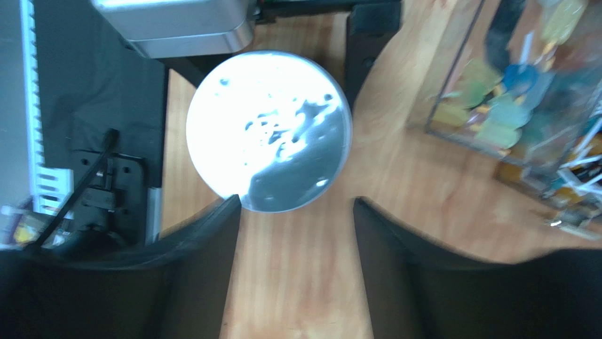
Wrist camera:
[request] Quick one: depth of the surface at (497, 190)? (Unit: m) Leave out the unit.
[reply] 0.246
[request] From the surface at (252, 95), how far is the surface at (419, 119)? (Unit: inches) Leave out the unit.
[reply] 5.6
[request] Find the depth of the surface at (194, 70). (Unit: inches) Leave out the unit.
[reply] 7.1
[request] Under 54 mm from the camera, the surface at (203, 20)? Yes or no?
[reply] no
